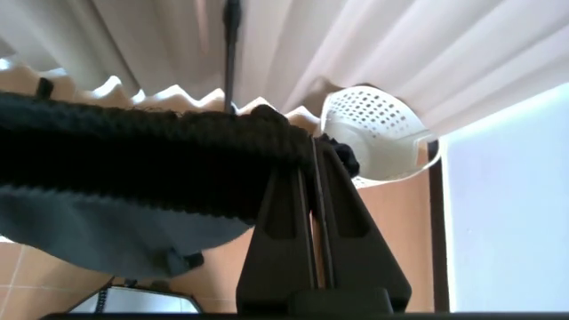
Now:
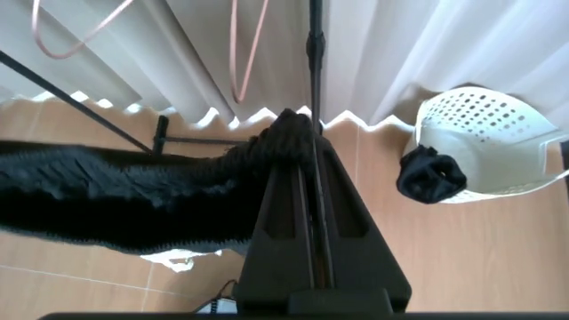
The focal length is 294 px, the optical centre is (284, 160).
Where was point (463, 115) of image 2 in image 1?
[361, 112]
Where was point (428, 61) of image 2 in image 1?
[336, 58]
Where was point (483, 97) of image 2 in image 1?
[376, 97]
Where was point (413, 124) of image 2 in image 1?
[319, 116]
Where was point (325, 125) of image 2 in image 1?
[239, 110]
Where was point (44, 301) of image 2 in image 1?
out of view
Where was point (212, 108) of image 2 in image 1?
[113, 77]
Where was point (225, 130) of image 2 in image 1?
[128, 103]
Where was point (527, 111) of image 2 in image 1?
[407, 113]
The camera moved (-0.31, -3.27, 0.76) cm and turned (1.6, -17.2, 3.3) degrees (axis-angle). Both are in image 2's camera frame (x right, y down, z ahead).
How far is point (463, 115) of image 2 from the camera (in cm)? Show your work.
In image 1: (361, 112)
Lens distortion: small
With the camera's turn undone = (361, 112) rotated by (-1.6, 17.2, -3.3) degrees = (463, 107)
Parallax in y = 107 - 115 = -8 px, too small to triangulate
Depth by eye ~ 114.7 cm
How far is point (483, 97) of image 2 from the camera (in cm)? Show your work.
In image 1: (376, 97)
Lens distortion: small
With the camera's turn undone = (376, 97) rotated by (-1.6, 17.2, -3.3) degrees = (481, 88)
Parallax in y = 88 - 97 = -9 px, too small to triangulate
Depth by eye ~ 103.1 cm
